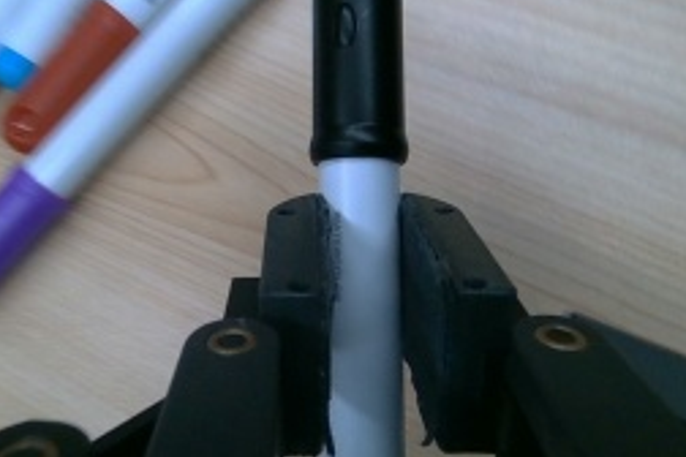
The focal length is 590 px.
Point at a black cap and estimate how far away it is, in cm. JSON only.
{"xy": [360, 80], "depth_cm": 10.0}
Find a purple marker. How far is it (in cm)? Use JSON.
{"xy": [102, 134], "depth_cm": 15.9}
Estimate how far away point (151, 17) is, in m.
0.165
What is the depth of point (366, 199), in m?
0.099
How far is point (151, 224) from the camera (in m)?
0.166
